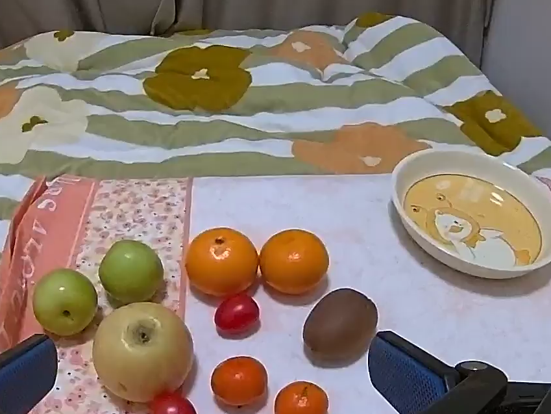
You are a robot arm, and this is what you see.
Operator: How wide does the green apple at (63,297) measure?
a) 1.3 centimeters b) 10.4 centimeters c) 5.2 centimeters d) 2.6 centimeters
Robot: c) 5.2 centimeters
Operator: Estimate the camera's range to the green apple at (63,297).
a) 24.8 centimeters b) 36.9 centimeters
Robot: b) 36.9 centimeters
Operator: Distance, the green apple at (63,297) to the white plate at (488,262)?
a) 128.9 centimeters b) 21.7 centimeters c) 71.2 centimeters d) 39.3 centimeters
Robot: d) 39.3 centimeters
